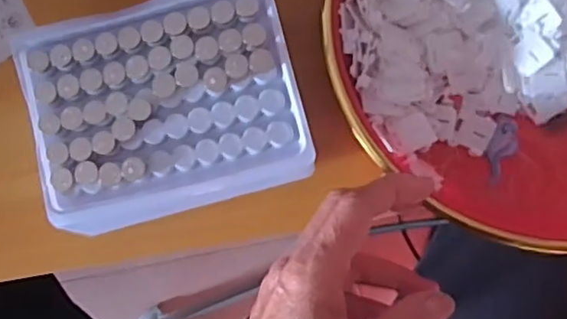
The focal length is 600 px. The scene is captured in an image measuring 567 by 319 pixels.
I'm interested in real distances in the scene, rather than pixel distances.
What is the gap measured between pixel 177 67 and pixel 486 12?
158 millimetres

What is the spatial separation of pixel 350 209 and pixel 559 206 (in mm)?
123

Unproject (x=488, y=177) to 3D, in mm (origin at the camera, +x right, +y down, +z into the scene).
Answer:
(104, 8, 331)

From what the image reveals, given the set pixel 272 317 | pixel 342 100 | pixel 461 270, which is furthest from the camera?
pixel 461 270

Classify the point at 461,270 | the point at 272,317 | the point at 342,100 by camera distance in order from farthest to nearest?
the point at 461,270 → the point at 342,100 → the point at 272,317

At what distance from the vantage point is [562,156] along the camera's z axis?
1.098 feet

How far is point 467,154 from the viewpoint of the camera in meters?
0.330

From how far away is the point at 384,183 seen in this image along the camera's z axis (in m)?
0.284

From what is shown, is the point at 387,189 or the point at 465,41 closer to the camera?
the point at 387,189

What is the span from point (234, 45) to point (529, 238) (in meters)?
0.179

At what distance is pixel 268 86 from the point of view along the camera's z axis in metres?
0.288

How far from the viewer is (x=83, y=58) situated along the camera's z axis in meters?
0.278

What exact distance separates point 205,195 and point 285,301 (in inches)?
2.61

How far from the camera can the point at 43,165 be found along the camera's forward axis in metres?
0.276

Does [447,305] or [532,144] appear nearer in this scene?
[447,305]

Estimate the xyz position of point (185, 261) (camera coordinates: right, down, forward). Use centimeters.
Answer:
(-13.7, 13.9, 82.7)

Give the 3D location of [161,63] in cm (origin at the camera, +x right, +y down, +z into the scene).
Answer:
(-5.8, -4.6, 28.0)

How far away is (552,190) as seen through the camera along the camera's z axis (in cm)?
33.2

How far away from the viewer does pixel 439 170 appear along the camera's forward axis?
32.9cm

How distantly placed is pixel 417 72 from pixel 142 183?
0.148 metres

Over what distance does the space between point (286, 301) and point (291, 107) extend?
88mm

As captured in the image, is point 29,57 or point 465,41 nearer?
point 29,57

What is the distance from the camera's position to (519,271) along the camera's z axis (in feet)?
1.377
